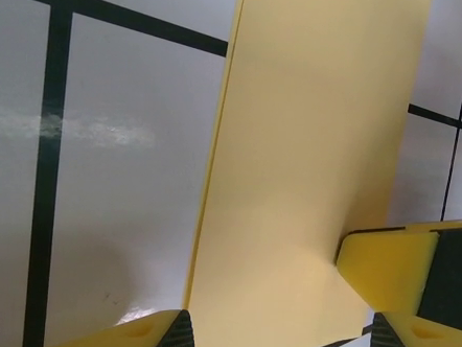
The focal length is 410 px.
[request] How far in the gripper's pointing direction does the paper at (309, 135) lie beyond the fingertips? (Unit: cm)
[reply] 5.8 cm
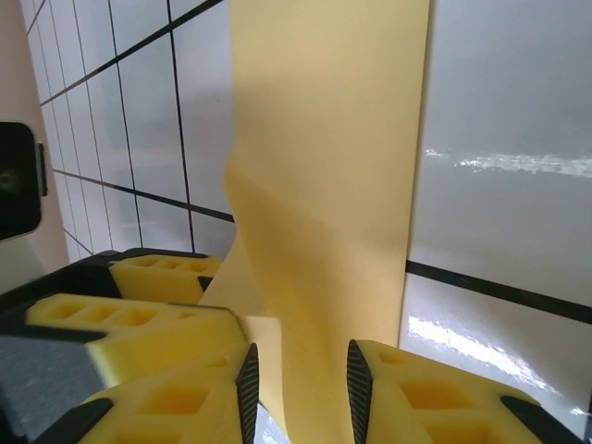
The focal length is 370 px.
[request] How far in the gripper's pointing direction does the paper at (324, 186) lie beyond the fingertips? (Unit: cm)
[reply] 5.7 cm
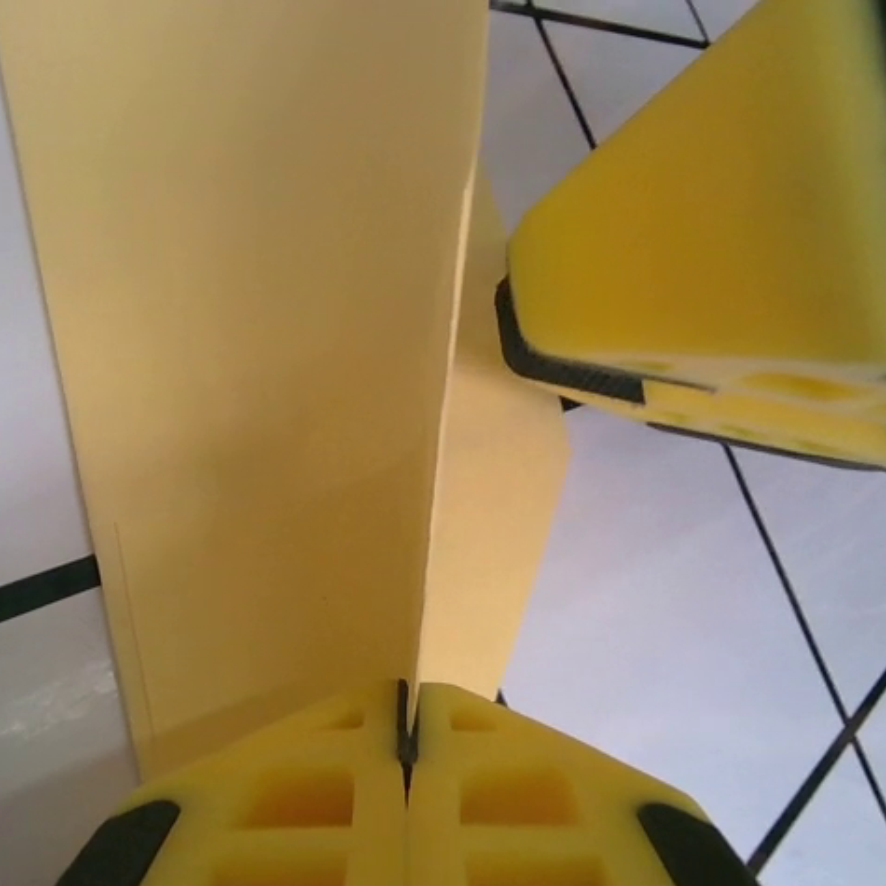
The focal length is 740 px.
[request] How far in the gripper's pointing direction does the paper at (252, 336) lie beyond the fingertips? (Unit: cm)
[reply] 4.0 cm
